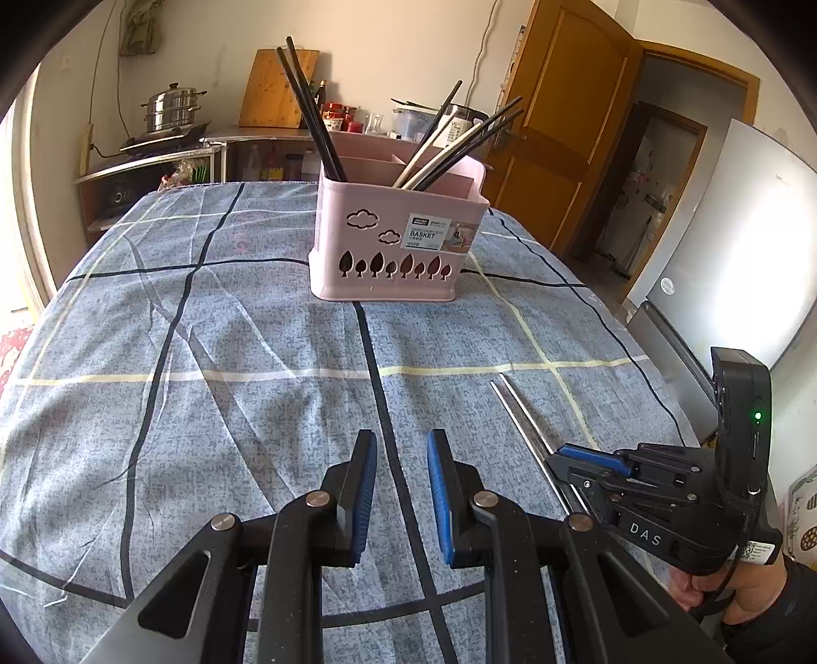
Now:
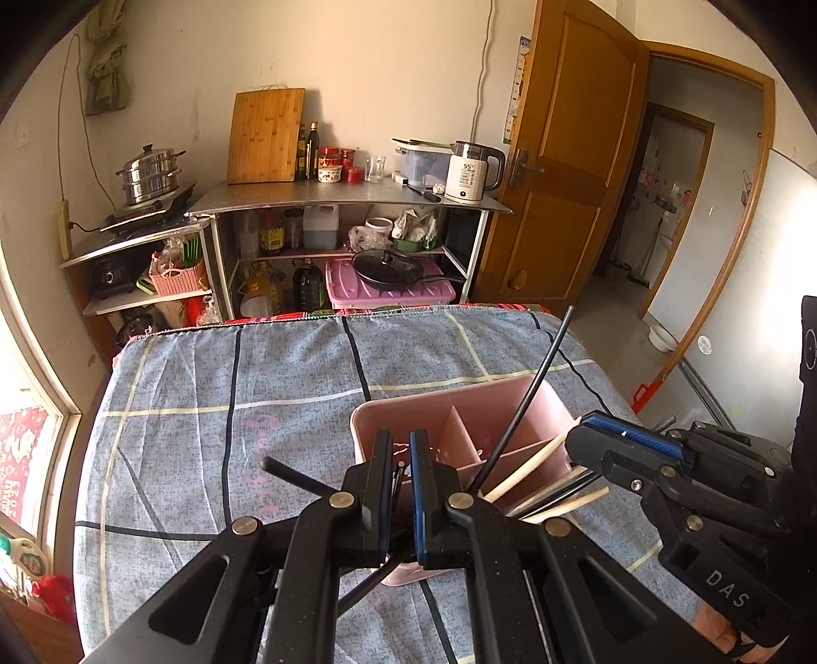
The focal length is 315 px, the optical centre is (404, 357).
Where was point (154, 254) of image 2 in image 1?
[164, 177]
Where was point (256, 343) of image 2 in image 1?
[255, 188]
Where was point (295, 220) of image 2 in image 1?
[295, 163]
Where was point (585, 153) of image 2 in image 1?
[568, 130]
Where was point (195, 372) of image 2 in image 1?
[203, 200]
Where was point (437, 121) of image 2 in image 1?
[434, 91]
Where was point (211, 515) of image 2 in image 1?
[188, 254]
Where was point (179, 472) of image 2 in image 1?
[173, 238]
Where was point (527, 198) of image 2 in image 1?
[509, 162]
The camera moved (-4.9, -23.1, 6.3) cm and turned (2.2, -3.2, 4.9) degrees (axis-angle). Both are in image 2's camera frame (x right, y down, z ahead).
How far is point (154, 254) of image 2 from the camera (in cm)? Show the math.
In image 1: (164, 177)
Lens distortion: too large to triangulate
Depth ≈ 86.3 cm
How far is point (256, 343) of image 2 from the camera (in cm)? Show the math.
In image 1: (255, 188)
Lens distortion: too large to triangulate
Depth ≈ 39.9 cm
